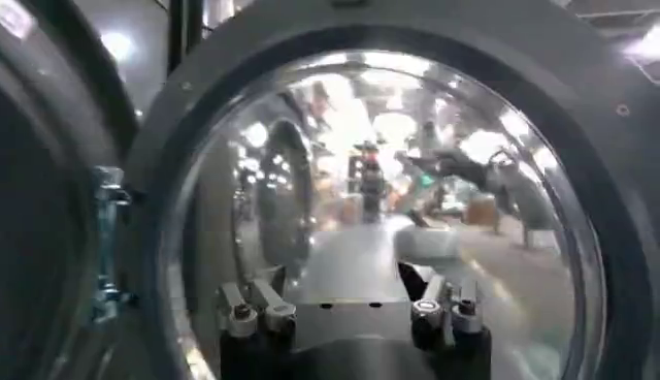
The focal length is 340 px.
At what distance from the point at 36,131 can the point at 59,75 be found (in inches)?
2.33

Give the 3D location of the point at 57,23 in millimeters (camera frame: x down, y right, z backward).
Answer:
(-160, -257, -318)

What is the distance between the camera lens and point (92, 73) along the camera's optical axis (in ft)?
1.17

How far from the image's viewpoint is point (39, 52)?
308 mm

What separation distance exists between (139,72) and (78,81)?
88 mm

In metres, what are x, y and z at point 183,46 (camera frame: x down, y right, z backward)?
(-0.218, -0.219, -0.502)

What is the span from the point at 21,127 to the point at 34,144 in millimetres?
17

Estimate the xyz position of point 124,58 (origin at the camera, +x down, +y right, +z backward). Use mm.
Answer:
(-160, -243, -397)

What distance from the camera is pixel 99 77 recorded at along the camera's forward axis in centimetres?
36.6

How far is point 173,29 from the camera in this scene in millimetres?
484

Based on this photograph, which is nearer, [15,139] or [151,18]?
[15,139]

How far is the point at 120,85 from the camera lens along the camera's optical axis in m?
0.39

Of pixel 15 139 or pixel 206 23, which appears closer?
pixel 15 139

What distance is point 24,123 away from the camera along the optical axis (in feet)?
0.99

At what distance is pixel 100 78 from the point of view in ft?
1.20

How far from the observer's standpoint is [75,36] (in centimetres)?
33.8

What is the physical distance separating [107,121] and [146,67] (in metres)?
0.10

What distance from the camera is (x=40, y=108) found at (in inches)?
12.34

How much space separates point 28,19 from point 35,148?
0.11m

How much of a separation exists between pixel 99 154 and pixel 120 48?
0.416 feet
